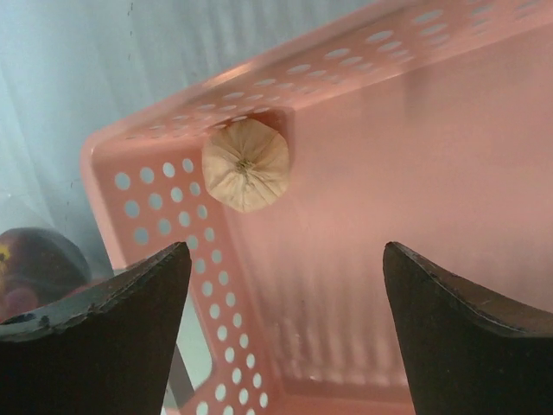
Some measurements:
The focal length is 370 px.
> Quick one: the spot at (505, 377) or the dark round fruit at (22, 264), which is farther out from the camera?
The dark round fruit at (22, 264).
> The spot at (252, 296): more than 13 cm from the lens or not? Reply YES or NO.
YES.
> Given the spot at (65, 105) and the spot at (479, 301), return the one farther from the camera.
The spot at (65, 105).
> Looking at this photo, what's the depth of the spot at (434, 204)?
18.5 cm.
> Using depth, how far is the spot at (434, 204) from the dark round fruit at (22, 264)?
27.5 cm.
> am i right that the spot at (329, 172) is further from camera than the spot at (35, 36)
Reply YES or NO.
NO.
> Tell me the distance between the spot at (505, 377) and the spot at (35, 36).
37.1 cm.
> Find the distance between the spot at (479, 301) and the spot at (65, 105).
32.5 cm.
